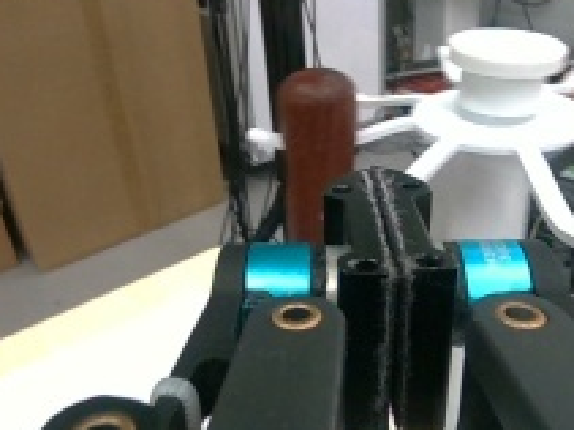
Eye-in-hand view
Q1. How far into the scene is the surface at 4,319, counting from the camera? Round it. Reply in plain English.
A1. Depth: 1.8 metres.

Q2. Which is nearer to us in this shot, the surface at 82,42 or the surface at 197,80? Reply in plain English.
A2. The surface at 82,42 is closest.

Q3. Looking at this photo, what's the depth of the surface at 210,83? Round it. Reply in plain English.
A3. Looks like 2.2 metres.

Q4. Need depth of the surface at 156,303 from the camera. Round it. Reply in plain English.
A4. I'd estimate 0.8 metres.

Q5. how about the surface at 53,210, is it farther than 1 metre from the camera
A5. yes

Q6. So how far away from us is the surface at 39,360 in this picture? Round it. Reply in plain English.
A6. It's 0.7 metres away.

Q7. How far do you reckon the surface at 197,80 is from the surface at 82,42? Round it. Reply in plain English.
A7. 0.4 metres or so.

